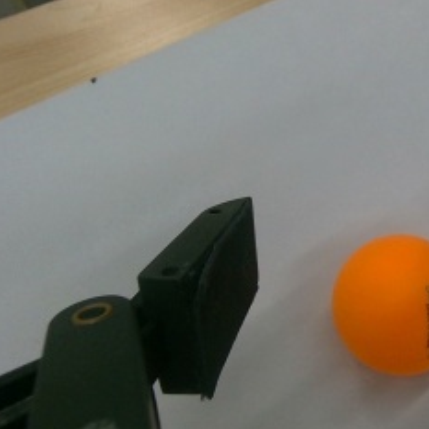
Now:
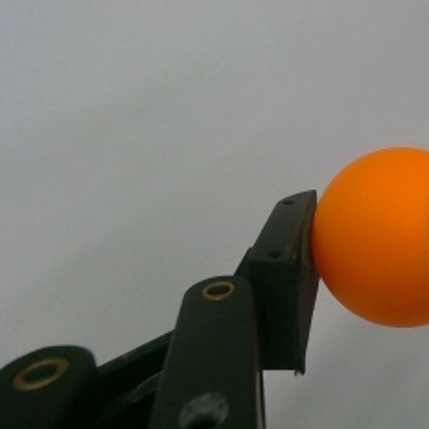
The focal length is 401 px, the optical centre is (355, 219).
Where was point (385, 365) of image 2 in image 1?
out of view
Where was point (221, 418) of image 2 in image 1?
on the gripper
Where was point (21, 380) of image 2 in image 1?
on the gripper
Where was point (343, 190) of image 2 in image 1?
moved
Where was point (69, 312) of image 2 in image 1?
out of view
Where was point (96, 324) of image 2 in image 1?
out of view
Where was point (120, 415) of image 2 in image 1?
on the gripper
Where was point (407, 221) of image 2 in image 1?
moved
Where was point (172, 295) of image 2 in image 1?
out of view
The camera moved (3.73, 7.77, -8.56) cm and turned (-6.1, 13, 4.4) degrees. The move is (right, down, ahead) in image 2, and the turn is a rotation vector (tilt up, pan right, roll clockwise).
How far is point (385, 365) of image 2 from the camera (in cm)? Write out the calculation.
Same point in image 1: out of view, so can't triangulate
Depth ≈ 18.8 cm
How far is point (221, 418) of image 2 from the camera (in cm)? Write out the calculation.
Same point in image 1: it moves with the camera, so can't triangulate
Depth ≈ 4.7 cm
